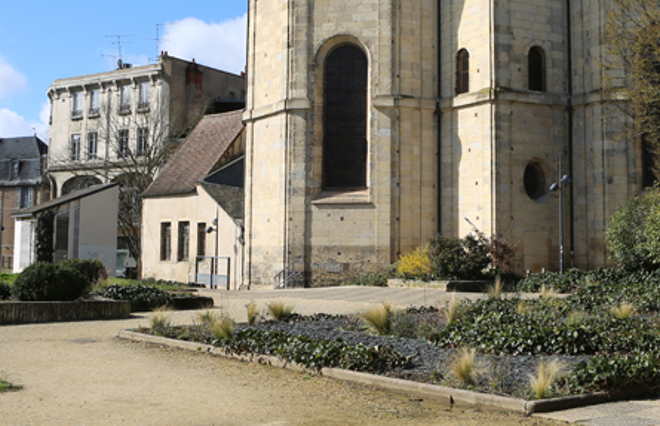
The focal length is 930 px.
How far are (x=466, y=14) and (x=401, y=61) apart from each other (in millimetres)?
2224

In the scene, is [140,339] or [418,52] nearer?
[140,339]

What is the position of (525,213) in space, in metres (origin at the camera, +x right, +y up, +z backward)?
(5.20, 0.01, -24.51)

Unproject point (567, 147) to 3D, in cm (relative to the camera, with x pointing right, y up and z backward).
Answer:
(646, 177, -2491)

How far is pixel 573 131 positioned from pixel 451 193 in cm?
372

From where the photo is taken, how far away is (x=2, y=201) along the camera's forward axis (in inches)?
2497

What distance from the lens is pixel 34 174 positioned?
2465 inches

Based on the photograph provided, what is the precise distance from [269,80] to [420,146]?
5.03 meters

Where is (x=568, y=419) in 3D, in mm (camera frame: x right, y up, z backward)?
(1888, -1616, -7413)

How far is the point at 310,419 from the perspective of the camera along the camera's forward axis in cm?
780

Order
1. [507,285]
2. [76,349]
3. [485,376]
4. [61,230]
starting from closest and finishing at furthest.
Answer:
1. [485,376]
2. [76,349]
3. [507,285]
4. [61,230]

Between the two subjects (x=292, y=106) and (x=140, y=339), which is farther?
(x=292, y=106)

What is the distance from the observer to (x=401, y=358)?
10.1 meters

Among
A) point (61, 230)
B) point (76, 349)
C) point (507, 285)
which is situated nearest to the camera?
point (76, 349)

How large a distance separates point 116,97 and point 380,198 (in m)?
38.1

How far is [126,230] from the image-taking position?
153 feet

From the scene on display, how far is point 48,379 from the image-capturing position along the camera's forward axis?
33.7 ft

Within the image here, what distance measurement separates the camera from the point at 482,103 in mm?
24224

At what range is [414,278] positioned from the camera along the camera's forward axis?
76.3 ft

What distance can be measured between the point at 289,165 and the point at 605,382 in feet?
60.7

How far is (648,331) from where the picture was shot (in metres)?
10.7

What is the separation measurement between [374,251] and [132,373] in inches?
592

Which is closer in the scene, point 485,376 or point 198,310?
point 485,376
